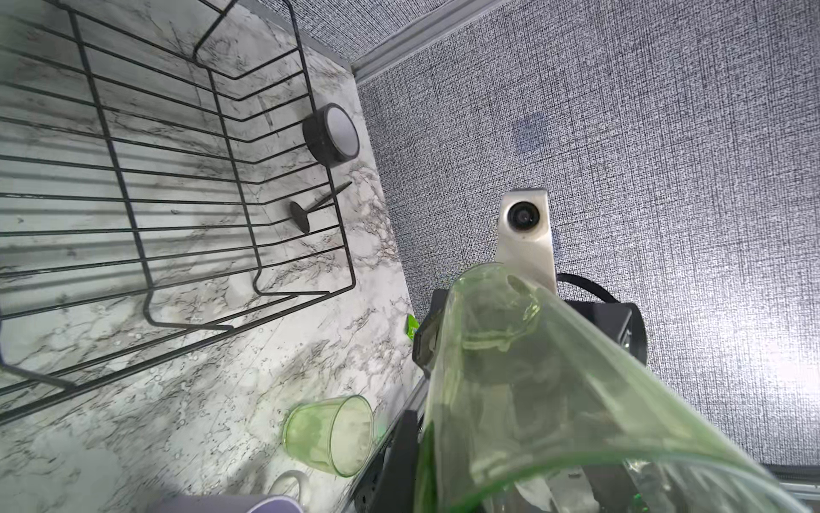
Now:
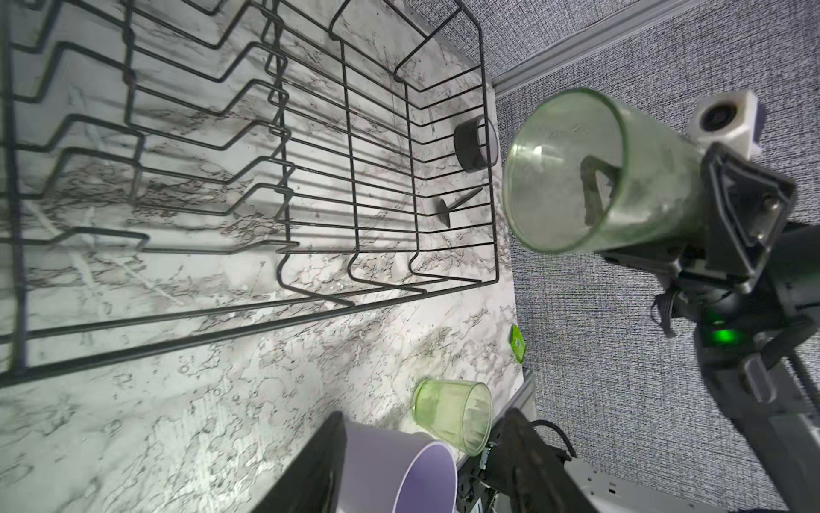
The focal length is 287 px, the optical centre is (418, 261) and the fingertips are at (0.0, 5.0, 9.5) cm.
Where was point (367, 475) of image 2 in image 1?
out of view
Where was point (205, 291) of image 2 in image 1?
out of view
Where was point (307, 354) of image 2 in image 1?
[81, 441]
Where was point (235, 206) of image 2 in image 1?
out of view
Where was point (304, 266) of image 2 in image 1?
[54, 327]
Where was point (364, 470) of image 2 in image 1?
out of view
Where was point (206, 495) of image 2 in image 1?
out of view
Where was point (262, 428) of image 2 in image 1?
out of view
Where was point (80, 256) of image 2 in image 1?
out of view
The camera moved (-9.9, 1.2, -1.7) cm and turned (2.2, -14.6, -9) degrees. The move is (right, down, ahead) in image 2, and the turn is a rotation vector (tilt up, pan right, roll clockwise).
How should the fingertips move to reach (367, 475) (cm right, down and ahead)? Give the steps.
Same point in image 1: out of view, so can't triangulate
Depth by eye ≈ 23.3 cm
Right of the camera ≈ -4.2 cm
Down from the camera ≈ 16.2 cm
Offset = (right, down, depth) - fingertips = (-4.2, 16.2, 23.3) - (0.0, 5.0, 9.5) = (-4.2, 11.2, 13.8) cm
Between the fingers? no
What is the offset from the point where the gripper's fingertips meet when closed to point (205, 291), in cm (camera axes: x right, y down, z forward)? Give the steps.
Same point in image 1: out of view, so can't triangulate
Depth by eye ≈ 22.9 cm
Right of the camera ≈ -17.1 cm
Down from the camera ≈ 2.2 cm
Offset = (right, down, depth) - fingertips = (-17.1, 2.2, 22.9) - (0.0, 5.0, 9.5) = (-17.1, -2.8, 13.4) cm
Between the fingers? no
